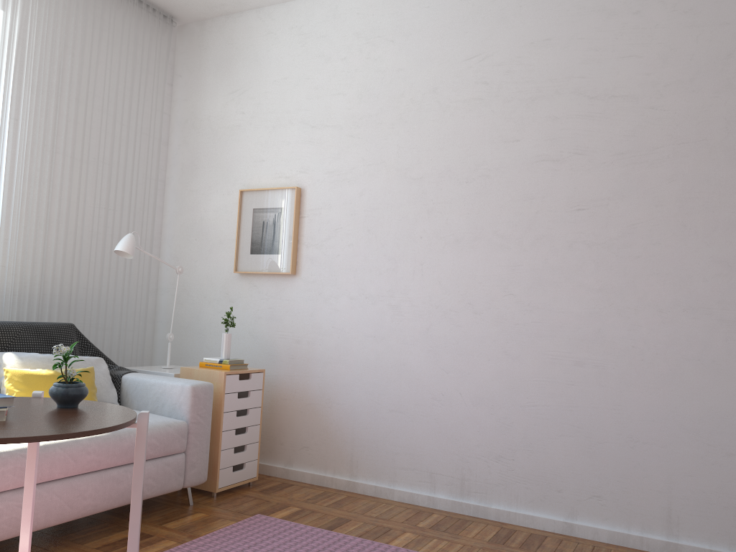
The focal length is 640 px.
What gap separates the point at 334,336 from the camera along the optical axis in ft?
12.0

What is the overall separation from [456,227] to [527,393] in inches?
36.5

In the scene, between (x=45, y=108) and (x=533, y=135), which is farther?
(x=45, y=108)

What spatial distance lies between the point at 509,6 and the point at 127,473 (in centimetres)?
292

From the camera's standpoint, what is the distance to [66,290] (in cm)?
361

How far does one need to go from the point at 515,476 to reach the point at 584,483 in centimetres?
32

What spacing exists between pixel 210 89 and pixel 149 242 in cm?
109

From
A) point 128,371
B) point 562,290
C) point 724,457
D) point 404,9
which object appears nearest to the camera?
point 724,457

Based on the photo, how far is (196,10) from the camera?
4171mm

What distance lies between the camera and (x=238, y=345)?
13.0 ft

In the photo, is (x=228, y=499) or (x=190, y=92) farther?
(x=190, y=92)

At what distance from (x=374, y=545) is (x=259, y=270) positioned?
6.02 feet

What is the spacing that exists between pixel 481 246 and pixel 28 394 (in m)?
2.21

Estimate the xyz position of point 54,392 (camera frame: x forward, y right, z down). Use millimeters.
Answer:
(1638, -806, 270)

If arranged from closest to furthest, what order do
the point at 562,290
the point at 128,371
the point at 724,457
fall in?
the point at 724,457 < the point at 562,290 < the point at 128,371

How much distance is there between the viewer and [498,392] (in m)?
3.20

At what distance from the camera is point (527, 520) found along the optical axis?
3071mm

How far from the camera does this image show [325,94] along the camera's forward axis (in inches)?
150

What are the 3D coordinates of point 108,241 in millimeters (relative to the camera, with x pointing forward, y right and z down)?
(3860, -1569, -279)

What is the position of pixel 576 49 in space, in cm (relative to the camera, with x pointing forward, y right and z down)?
(315, 103, -118)

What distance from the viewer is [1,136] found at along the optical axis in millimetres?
3253

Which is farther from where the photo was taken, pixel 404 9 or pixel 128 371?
pixel 404 9

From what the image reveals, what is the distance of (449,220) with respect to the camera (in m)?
3.39
